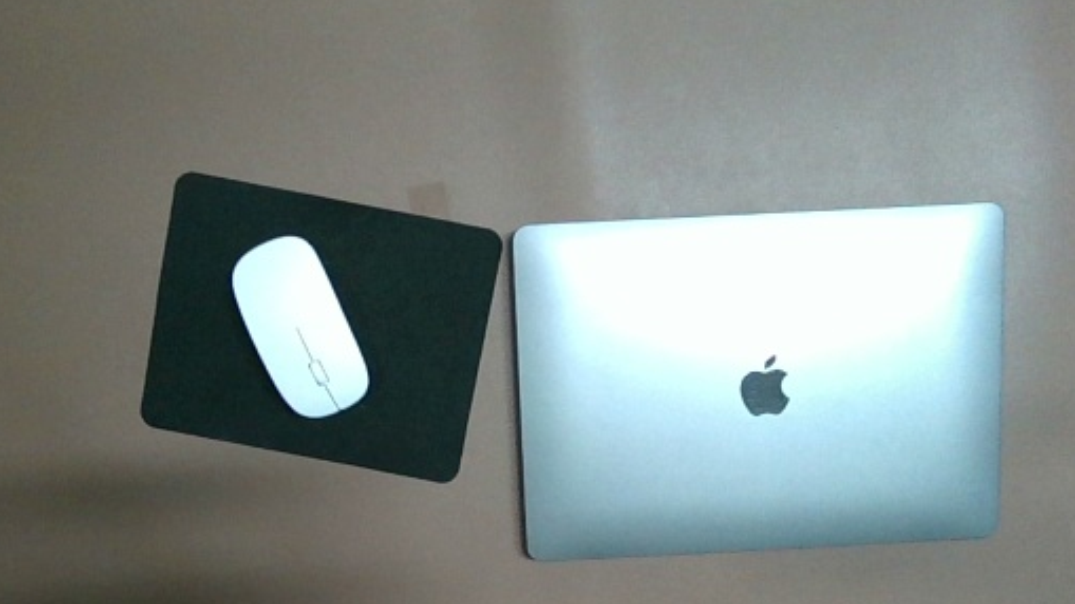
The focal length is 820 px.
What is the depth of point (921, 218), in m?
0.498
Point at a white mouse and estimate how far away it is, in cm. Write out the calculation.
Pixel: (294, 317)
Opposite edges: (262, 243), (335, 412)
Span in pixels = sqrt((335 - 262)**2 + (412 - 243)**2) = 184 px
Actual span ~ 11.1 cm
Depth = focal length * actual span / span in pixels = 820 * 11.1 / 184 = 49.5 cm
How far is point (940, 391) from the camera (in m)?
0.507
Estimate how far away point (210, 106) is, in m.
0.499
